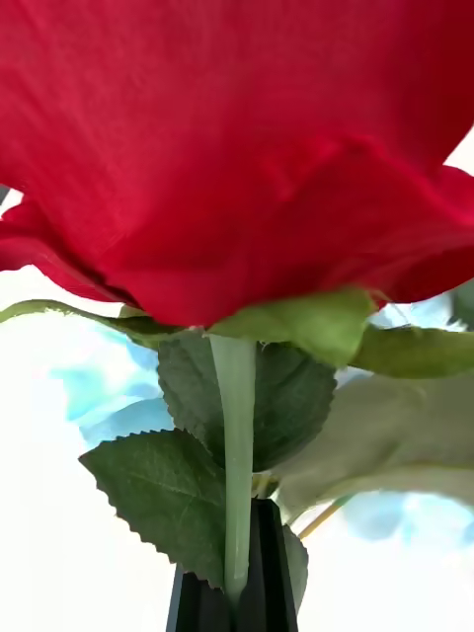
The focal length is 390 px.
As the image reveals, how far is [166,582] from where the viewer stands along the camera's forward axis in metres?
0.220

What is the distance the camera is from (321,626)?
0.685ft

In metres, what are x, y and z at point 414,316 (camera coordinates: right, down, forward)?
(0.114, 0.000, 0.245)

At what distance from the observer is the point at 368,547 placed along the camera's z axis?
0.700ft

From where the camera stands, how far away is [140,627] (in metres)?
0.215

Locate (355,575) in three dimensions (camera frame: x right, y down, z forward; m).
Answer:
(0.068, 0.146, 0.215)

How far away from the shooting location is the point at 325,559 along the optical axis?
0.213 m

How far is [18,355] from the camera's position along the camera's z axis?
0.873ft

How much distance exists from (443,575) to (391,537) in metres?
0.036

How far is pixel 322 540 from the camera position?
205mm

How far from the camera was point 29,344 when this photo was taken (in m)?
0.266

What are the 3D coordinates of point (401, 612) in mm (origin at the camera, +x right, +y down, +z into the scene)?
(90, 161, 208)

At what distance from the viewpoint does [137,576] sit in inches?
8.75
